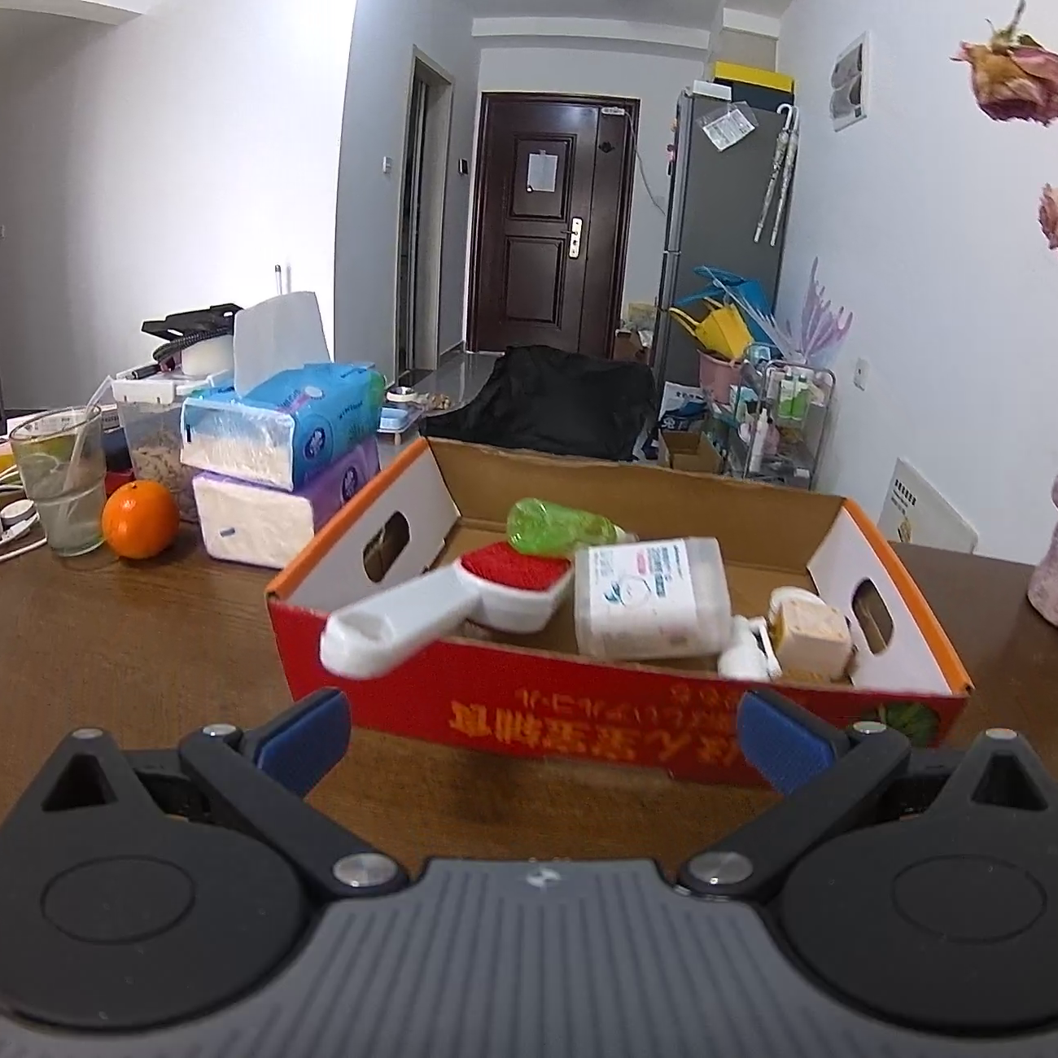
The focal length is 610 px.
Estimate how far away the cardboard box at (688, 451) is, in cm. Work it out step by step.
Real size ≈ 22.9 cm
Edge pixels: (658, 449), (720, 454)
Size in pixels = √((720 - 658)² + (454 - 449)²) = 62 px
Distance = focal length · real size / size in pixels = 610 · 22.9 / 62 = 225.3 cm
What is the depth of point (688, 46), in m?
3.103
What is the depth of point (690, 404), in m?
2.630
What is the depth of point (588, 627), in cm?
31.2
